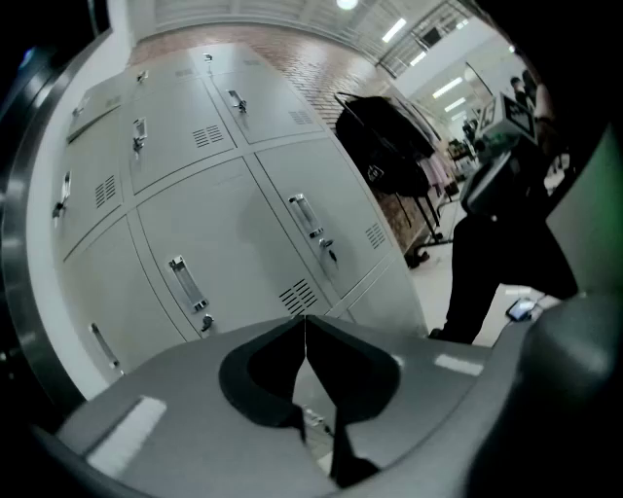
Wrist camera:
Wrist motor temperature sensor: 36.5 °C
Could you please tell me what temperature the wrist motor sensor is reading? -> The wrist motor temperature sensor is reading 36.5 °C.
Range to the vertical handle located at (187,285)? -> ~22.1 cm.
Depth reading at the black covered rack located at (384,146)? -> ~68.4 cm.
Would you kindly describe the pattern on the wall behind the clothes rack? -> A brick pattern
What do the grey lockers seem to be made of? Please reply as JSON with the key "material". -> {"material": "metal"}
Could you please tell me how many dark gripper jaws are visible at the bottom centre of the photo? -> Two
